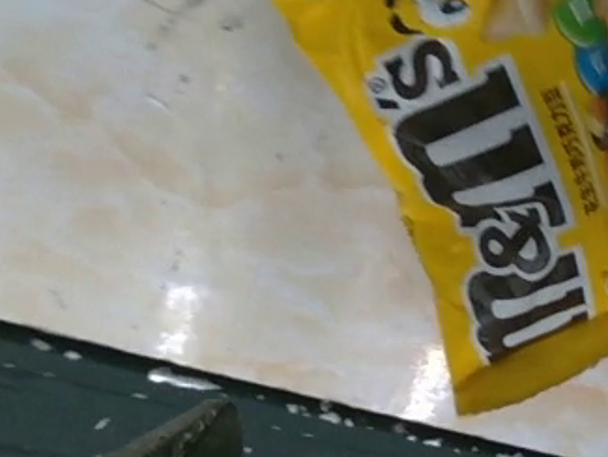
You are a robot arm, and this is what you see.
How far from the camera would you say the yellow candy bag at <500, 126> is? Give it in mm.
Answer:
About 149 millimeters.
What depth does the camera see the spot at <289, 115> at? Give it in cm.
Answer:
The depth is 18.1 centimeters.
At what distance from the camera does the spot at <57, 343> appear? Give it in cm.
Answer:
Close to 22.4 centimeters.
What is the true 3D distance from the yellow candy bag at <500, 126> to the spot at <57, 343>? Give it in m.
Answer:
Approximately 0.133 meters.
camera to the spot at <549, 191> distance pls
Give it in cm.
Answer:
Its depth is about 15.2 centimeters.
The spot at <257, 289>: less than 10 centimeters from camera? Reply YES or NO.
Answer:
NO
